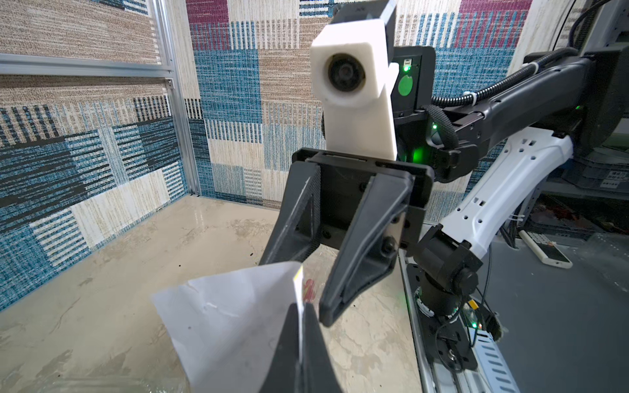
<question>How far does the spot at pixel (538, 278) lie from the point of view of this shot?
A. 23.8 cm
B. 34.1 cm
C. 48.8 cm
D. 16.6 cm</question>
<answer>C</answer>
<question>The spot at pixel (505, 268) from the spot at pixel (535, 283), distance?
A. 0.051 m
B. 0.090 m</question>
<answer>A</answer>
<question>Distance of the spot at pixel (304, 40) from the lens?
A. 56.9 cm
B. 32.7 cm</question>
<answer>A</answer>
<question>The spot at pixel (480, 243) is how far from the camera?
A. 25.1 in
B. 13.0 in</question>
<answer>B</answer>
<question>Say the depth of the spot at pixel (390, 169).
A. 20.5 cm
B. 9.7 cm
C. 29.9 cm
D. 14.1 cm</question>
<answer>D</answer>
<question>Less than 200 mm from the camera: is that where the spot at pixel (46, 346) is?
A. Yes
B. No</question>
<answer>B</answer>
